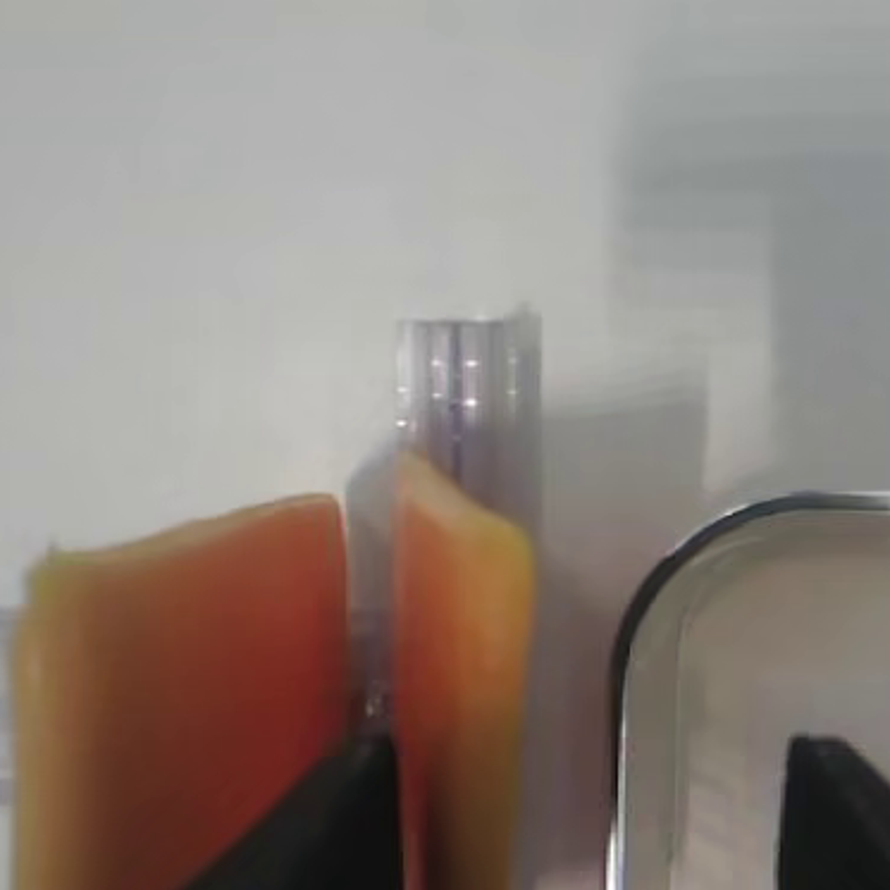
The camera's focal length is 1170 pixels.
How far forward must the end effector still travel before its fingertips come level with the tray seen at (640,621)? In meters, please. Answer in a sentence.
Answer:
Along the gripper's pointing direction, the tray seen at (640,621) lies ahead of the fingertips by 0.07 meters.
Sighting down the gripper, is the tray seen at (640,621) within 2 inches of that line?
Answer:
Yes
